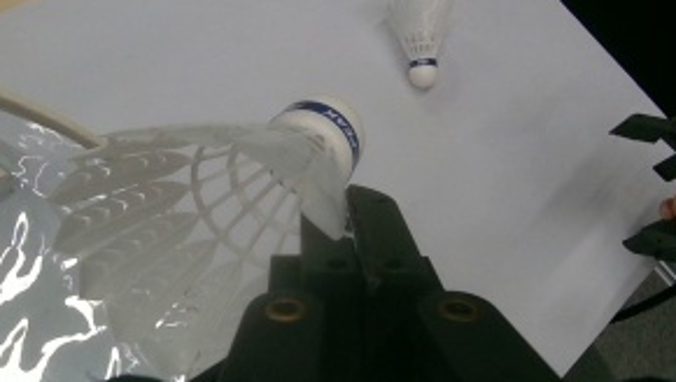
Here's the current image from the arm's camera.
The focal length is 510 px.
the surface at <541, 5> minus the surface at <29, 259> depth ... 25.1 centimeters.
front-most of the surface at <367, 345>, the surface at <224, 94> ... The surface at <367, 345>.
the surface at <36, 234> distance from lens ... 32.8 centimeters.
the surface at <29, 259> ↔ the surface at <551, 262> distance ... 42.2 centimeters.
the surface at <196, 45> depth (from camera) ... 41.7 centimeters.
